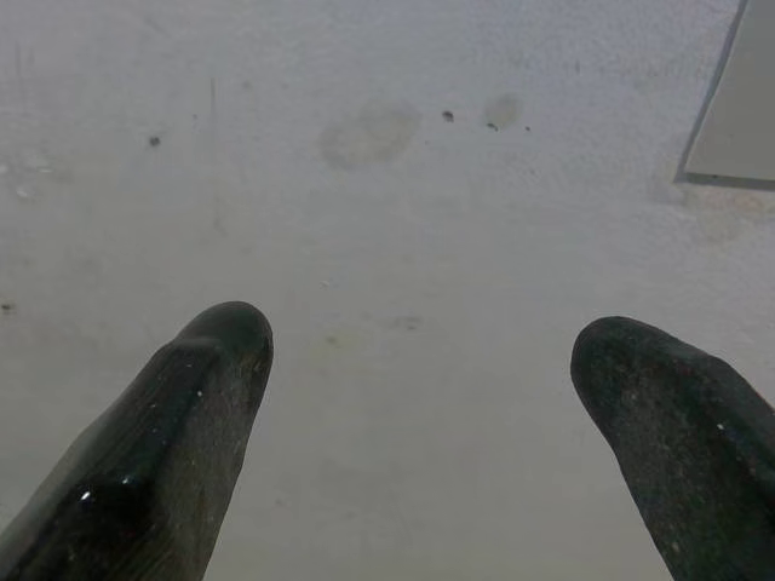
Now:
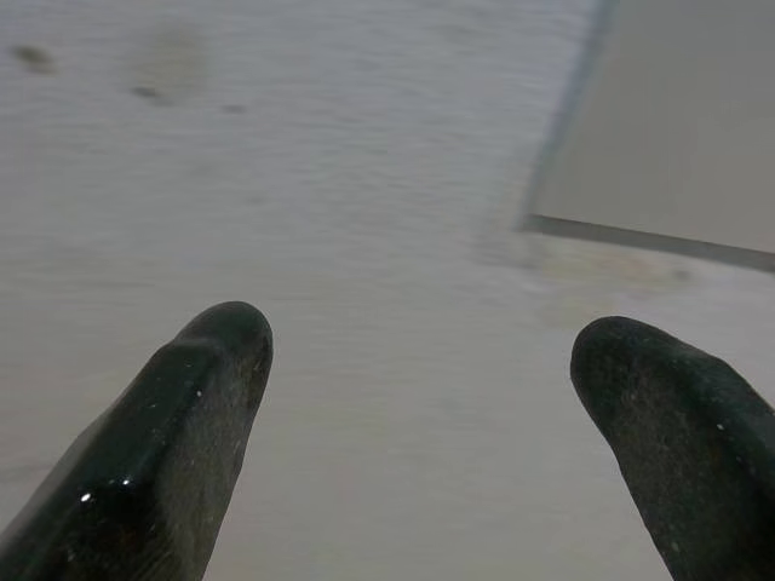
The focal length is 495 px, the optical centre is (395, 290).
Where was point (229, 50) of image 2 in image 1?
[517, 89]
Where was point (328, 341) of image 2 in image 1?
[553, 249]
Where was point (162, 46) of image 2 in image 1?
[486, 90]
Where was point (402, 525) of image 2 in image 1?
hidden
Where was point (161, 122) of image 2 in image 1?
[480, 127]
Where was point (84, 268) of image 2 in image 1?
[429, 205]
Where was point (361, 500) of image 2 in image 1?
[564, 365]
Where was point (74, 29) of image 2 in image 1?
[448, 87]
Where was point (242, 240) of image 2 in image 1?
[512, 187]
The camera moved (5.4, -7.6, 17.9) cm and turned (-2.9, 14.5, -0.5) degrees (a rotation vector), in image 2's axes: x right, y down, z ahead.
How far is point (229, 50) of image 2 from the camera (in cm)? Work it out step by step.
Match in image 1: (517, 89)
Lens distortion: small
Without the rotation = (517, 89) rotated by (2.9, -14.5, 0.5) degrees = (392, 66)
Disparity in x = 392 − 229 = 163 px
Pixels from centre = 392 − 395 = -3 px
Depth = (focal length × move right − pixels from centre × move ahead) / disparity = (495 × 5.4 − (-3) × 17.9) / 163 = (2673 − (-53.7)) / 163 = 2726.7 / 163 = 16.7 cm
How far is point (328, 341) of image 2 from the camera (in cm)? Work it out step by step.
Match in image 1: (553, 249)
Lens distortion: small
Without the rotation = (553, 249) rotated by (2.9, -14.5, 0.5) degrees = (424, 227)
Disparity in y = 227 − 341 = -114 px
Pixels from centre = 227 − 290 = -63 px
Depth = (focal length × move down − pixels from centre × move ahead) / disparity = (495 × (-7.6) − (-63) × 17.9) / (-114) = (-3762 − (-1127.7)) / (-114) = -2634.3 / (-114) = 23.1 cm
